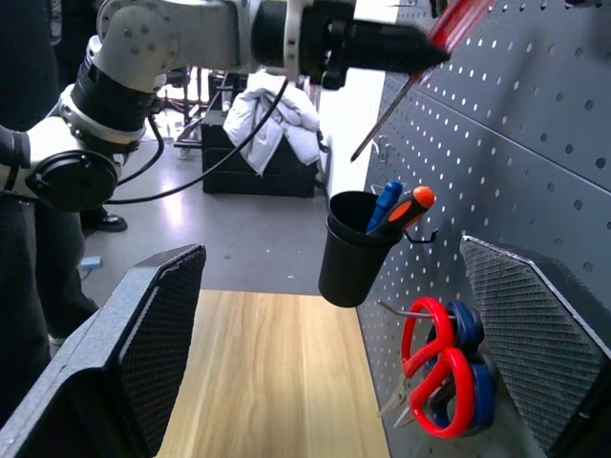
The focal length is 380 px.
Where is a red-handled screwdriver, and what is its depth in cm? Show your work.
Position in the image: (408, 210)
Edges: (382, 236), (430, 188)
Size in the image = √((430 - 382)² + (236 - 188)²) = 68 px
Real size ≈ 6.4 cm
Distance = focal length · real size / size in the image = 380 · 6.4 / 68 = 35.8 cm
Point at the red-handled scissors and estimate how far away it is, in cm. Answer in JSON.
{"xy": [452, 363], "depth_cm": 25.1}
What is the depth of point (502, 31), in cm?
30.4
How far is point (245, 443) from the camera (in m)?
0.446
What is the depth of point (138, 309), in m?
0.068
